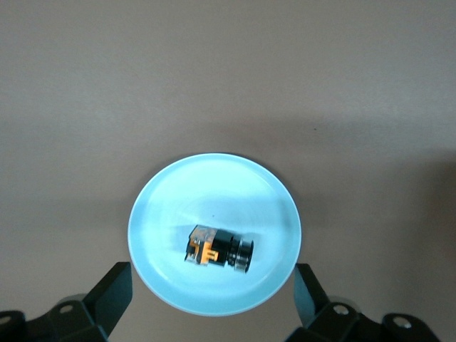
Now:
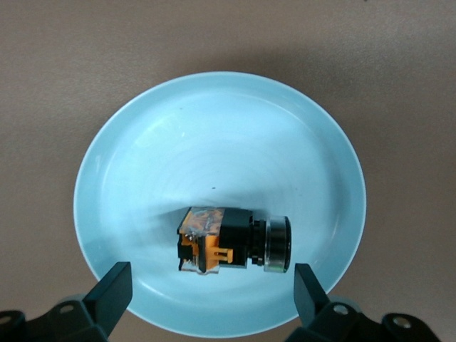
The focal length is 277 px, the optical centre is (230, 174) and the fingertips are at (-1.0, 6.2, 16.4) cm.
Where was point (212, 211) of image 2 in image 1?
[210, 229]
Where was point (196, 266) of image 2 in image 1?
[195, 259]
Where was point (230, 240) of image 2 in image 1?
[218, 247]
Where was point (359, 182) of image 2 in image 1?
[298, 226]
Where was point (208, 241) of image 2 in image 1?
[205, 245]
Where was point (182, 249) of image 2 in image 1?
[189, 247]
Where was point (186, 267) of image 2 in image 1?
[189, 259]
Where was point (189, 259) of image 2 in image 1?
[192, 254]
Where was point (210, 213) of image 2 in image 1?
[208, 230]
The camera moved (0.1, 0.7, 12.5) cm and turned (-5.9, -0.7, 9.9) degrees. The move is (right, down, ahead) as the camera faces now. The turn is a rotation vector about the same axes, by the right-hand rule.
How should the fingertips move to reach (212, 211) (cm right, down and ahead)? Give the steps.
Same point in image 1: (210, 229)
Lens distortion: small
Corrected for the turn = (210, 229) rotated by (5.9, 0.7, -9.9) degrees = (221, 202)
Parallax in x = 221 − 212 = 9 px, too small to triangulate
Depth by eye ≈ 18.3 cm
Right of the camera = (x − centre x) × depth / focal length = (212 − 230) × 18.3 / 277 = -1.2 cm
Down from the camera = (y − centre y) × depth / focal length = (211 − 174) × 18.3 / 277 = 2.4 cm
From the fingertips = (right, down, depth) − fingertips = (-1.2, 2.4, 18.3) − (-1.0, 6.2, 16.4) = (-0.2, -3.8, 1.9) cm
Is that point where the fingertips would close? no
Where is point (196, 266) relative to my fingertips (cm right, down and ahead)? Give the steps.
Same point in image 1: (195, 259)
Lens distortion: small
Corrected for the turn = (195, 259) rotated by (5.9, 0.7, -9.9) degrees = (212, 233)
Parallax in y = 233 − 266 = -33 px
Pixels from centre = 233 − 174 = 59 px
Depth = (focal length × move down − pixels from centre × move ahead) / parallax = (277 × 0.7 − 59 × 12.5) / (-33) = (193.9 − 737.5) / (-33) = -543.6 / (-33) = 16.5 cm
Right of the camera = (x − centre x) × depth / focal length = (196 − 230) × 16.5 / 277 = -2.0 cm
Down from the camera = (y − centre y) × depth / focal length = (266 − 174) × 16.5 / 277 = 5.5 cm
From the fingertips = (right, down, depth) − fingertips = (-2.0, 5.5, 16.5) − (-1.0, 6.2, 16.4) = (-1.0, -0.7, 0.1) cm
Is that point where the fingertips would close? yes
